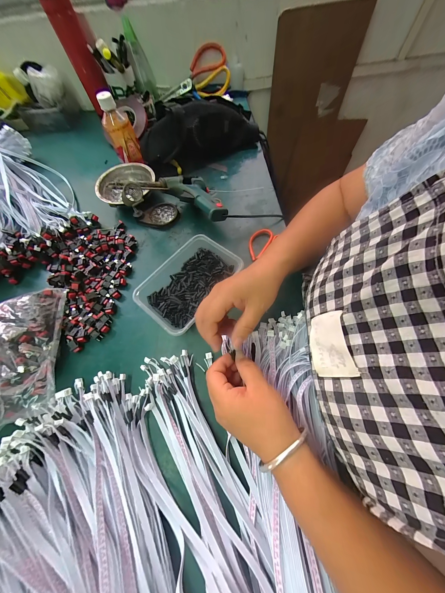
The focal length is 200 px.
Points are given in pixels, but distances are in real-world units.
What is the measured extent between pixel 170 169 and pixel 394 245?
0.484m

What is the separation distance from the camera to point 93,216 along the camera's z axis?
41.0 centimetres

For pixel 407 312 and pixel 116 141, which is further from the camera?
pixel 116 141

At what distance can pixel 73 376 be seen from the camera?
1.004 feet

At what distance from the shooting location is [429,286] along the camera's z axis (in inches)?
5.34

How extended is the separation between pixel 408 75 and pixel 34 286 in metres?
1.083

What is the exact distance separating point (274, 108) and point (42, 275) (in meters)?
0.778

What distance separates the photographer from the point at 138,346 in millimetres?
321

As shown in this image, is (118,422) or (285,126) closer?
(118,422)

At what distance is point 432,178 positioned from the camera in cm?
14.9

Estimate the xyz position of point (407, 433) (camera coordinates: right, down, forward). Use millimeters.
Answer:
(122, 91, 132)

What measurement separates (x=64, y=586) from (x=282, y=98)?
1016 mm

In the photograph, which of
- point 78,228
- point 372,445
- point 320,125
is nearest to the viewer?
point 372,445

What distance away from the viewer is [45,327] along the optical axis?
30.5 cm

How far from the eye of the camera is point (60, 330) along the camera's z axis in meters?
0.324

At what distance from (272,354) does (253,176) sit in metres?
0.409

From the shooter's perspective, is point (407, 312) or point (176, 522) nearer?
point (407, 312)

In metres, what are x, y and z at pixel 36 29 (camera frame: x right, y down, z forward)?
(-0.444, -0.638, 0.468)

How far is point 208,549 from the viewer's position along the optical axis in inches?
8.07

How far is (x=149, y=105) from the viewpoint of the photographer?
526 millimetres

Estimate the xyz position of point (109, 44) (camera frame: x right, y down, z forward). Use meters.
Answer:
(-0.287, -0.640, 0.496)

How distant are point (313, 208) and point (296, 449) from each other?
11.73 inches

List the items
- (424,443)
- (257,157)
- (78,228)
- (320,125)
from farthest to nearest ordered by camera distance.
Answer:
(320,125)
(257,157)
(78,228)
(424,443)
